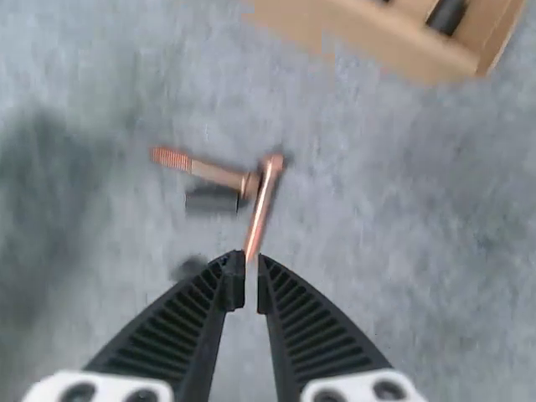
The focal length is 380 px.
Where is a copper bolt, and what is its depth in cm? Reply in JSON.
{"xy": [272, 163], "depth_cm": 24.6}
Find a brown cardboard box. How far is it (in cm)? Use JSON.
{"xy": [389, 31], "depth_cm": 18.9}
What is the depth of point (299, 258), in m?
0.268
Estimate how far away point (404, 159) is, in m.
0.264
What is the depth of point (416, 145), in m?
0.264
